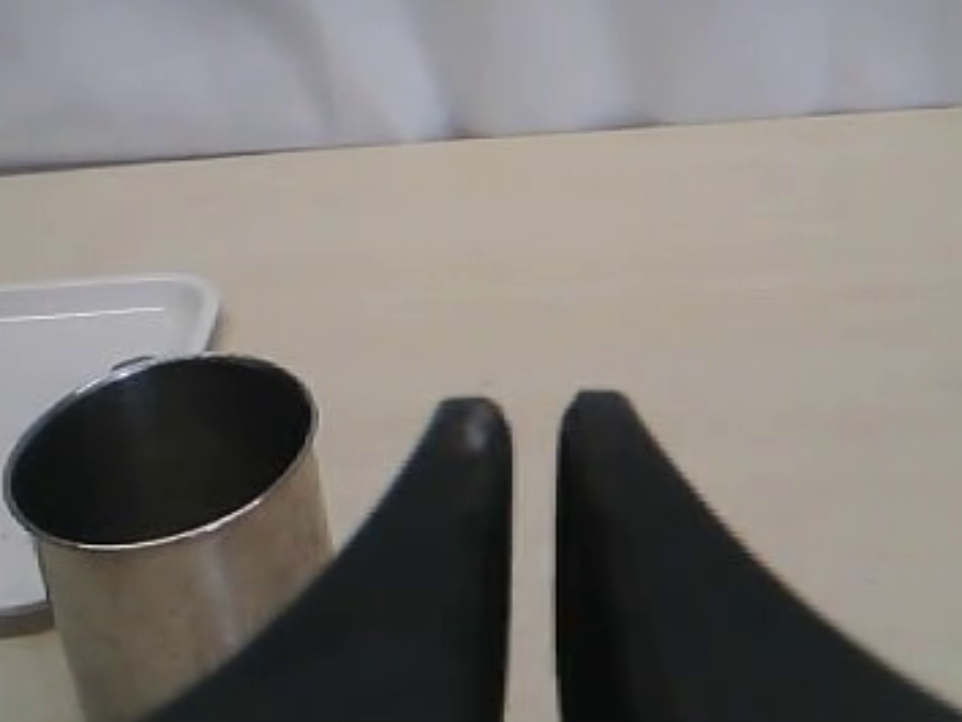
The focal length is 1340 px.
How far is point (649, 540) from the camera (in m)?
0.088
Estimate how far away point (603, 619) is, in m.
0.085
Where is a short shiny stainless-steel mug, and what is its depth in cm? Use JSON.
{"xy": [167, 486], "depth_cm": 40.9}
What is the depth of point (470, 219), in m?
0.638
